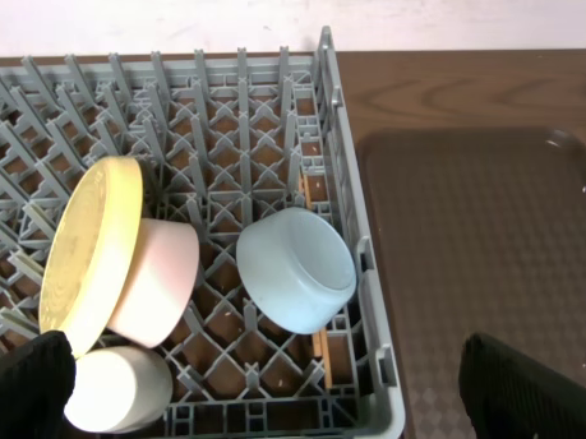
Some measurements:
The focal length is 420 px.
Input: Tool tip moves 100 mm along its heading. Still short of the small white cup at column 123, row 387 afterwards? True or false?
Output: true
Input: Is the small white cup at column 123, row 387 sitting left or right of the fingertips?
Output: left
